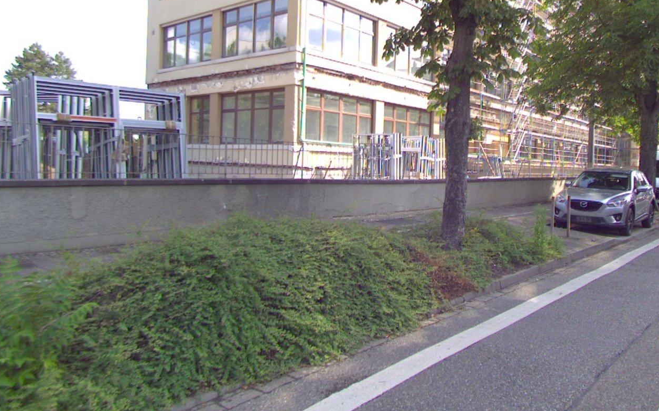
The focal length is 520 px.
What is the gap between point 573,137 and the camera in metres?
49.3

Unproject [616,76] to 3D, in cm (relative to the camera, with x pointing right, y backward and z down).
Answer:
(926, -1596, -399)

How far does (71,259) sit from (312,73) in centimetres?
1773

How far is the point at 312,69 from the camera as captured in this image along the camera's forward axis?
23587 millimetres

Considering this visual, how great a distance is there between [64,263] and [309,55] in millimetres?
17881

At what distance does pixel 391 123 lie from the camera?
28516mm

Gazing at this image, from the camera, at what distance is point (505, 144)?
3942cm

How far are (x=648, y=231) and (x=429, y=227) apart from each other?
8.78 metres

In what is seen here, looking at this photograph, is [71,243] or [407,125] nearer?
[71,243]

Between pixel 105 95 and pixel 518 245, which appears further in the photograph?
pixel 105 95

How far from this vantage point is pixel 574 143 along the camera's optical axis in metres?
49.2

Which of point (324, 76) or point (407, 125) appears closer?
point (324, 76)

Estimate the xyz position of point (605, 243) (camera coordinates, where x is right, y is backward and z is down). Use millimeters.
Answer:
(5907, -10865, 795)

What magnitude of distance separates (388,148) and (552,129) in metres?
30.2

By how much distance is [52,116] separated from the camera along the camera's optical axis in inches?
395

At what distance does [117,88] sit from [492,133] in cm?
3268

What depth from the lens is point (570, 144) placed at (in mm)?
50838

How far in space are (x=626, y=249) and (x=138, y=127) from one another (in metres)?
9.82

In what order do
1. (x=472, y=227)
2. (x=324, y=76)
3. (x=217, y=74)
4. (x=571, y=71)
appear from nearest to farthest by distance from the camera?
1. (x=472, y=227)
2. (x=571, y=71)
3. (x=324, y=76)
4. (x=217, y=74)

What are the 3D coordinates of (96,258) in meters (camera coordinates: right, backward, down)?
(-3.14, -7.36, 0.68)

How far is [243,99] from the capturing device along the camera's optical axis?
1113 inches

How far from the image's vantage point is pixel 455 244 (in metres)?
7.75

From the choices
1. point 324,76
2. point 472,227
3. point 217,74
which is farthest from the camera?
point 217,74
